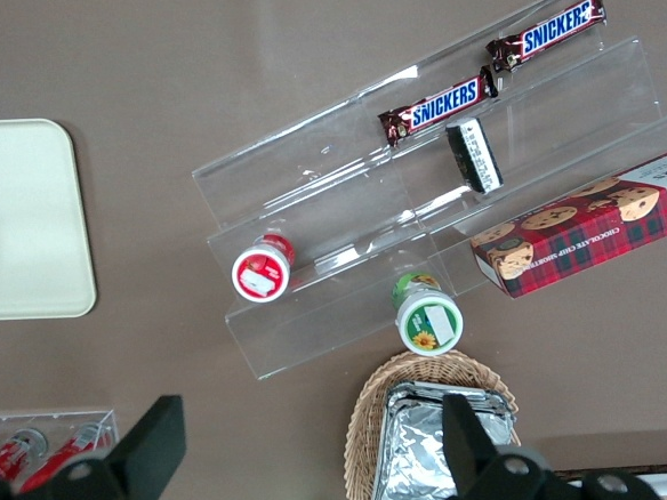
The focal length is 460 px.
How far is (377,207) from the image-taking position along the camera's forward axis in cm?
56.8

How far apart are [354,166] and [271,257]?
0.639 feet

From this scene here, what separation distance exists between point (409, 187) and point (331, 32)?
0.20m

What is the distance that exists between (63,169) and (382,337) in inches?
17.97

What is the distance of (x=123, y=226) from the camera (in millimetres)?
590

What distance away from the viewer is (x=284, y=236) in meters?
0.54

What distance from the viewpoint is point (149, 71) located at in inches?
21.33

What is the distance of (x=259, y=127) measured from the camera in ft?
1.81

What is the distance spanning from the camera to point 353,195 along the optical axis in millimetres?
563

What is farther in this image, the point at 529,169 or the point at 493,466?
the point at 529,169

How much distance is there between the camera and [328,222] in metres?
0.57

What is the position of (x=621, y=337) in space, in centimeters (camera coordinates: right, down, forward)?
(38.8, 11.8, 60.5)

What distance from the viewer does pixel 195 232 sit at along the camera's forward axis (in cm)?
58.5

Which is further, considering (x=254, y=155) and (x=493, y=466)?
(x=254, y=155)

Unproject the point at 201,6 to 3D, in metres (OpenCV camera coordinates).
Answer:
(-0.151, -0.281, 0.524)

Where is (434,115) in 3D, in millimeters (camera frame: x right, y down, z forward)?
(105, -140, 468)

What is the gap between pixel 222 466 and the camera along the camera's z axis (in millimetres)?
666

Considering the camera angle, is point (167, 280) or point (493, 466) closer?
point (493, 466)

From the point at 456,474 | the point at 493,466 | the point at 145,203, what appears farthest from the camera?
the point at 145,203

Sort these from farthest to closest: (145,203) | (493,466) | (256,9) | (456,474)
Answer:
(145,203), (256,9), (456,474), (493,466)

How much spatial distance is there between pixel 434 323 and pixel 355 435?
31.2cm

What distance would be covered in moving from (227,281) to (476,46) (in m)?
0.42

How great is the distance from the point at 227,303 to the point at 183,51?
31.4 cm
